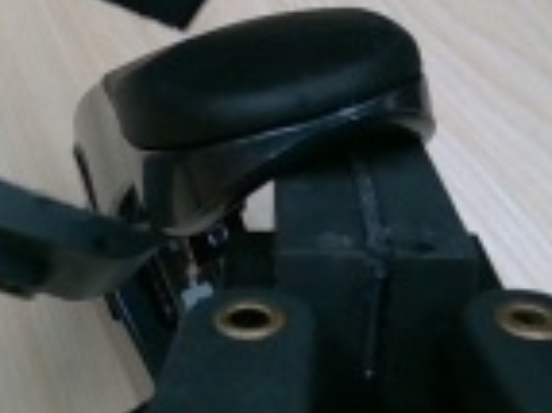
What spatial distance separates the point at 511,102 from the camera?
35.8cm

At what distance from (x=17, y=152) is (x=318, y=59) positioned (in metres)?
0.265

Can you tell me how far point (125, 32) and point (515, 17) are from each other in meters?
0.181

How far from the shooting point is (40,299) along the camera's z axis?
0.311 meters

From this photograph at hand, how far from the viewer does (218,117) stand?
0.341ft

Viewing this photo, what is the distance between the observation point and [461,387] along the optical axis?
7.5 centimetres

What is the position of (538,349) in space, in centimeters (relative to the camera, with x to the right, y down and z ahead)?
(2.1, 1.1, 6.9)

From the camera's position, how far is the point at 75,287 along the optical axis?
16.3 cm

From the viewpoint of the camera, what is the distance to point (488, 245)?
0.322 m

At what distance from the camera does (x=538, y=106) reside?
0.357m

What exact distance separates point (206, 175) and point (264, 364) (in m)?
0.044

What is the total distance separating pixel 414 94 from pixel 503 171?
9.61 inches

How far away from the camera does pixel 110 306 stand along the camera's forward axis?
304 mm

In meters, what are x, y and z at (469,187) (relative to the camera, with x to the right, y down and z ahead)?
(0.077, -0.008, 0.335)

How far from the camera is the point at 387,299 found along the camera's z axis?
80 mm

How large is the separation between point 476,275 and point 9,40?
1.121ft

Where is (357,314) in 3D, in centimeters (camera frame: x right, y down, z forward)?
(0.8, 1.0, 8.1)
